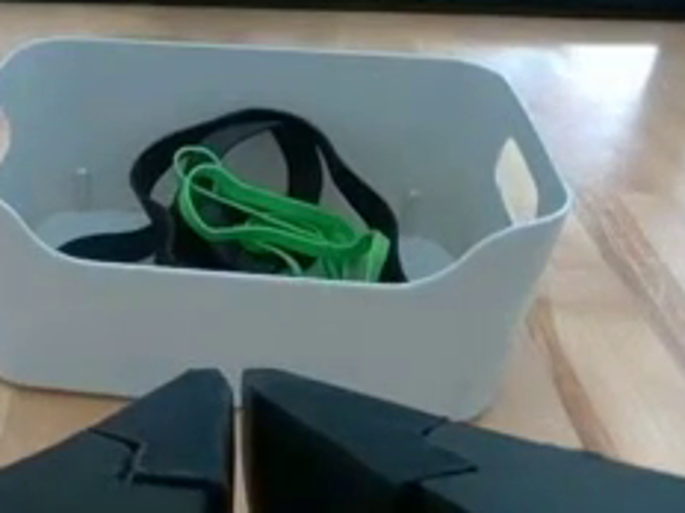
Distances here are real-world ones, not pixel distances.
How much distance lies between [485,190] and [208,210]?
0.109m

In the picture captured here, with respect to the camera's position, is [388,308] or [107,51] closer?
[388,308]

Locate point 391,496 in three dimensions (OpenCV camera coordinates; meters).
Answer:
(0.003, 0.017, 0.070)

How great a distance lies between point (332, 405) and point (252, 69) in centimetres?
31.8

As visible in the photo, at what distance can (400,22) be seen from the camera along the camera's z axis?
0.701 m

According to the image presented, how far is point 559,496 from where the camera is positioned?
6.5 centimetres

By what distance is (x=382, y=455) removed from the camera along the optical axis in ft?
0.247

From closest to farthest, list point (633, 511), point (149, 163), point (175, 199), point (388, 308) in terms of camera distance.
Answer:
point (633, 511)
point (388, 308)
point (175, 199)
point (149, 163)

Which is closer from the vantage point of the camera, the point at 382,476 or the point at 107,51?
the point at 382,476

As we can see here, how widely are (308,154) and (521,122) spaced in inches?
3.25

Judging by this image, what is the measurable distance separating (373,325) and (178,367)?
64 millimetres

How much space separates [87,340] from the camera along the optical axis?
305mm

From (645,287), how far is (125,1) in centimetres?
43.7

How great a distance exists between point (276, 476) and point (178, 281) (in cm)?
20.5

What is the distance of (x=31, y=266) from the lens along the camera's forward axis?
28.6cm

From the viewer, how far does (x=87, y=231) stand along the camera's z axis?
401 mm

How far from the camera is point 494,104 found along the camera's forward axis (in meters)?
0.384

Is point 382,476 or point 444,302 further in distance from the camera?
point 444,302

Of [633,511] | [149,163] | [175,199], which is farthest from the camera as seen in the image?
[149,163]

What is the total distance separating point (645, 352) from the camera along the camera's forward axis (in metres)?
0.387

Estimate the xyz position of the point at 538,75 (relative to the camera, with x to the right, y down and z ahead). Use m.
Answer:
(0.117, -0.114, 0.633)

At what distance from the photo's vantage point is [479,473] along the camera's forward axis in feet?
0.232

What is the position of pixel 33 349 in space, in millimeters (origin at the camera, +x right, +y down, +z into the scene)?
(-103, 31, 307)
